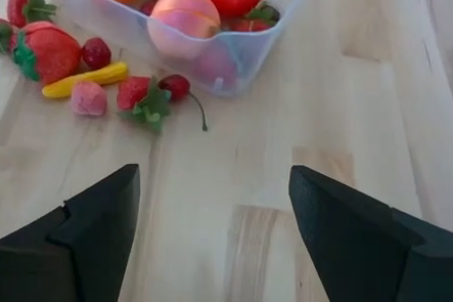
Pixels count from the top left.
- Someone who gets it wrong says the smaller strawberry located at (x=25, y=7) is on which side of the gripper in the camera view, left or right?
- Right
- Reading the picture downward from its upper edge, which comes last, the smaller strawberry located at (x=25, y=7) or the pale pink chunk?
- The pale pink chunk
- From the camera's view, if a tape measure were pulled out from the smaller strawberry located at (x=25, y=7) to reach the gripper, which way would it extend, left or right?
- Right
